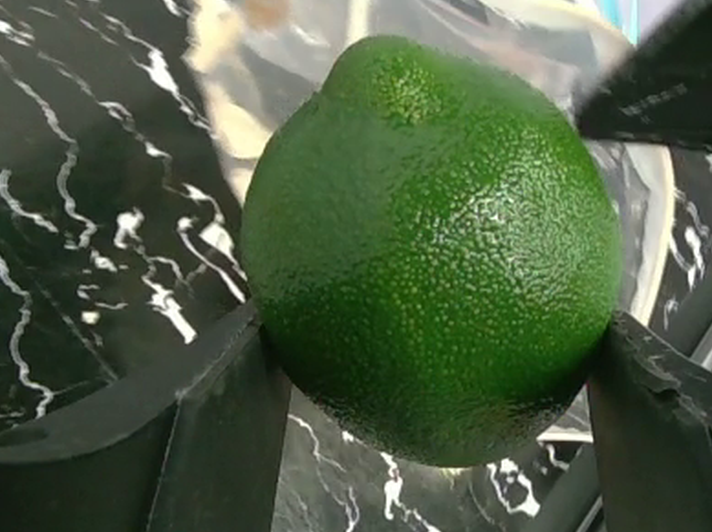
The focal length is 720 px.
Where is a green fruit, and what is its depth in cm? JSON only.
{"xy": [432, 229], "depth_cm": 10.1}
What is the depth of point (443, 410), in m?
0.11
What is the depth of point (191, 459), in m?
0.09
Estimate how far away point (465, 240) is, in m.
0.10
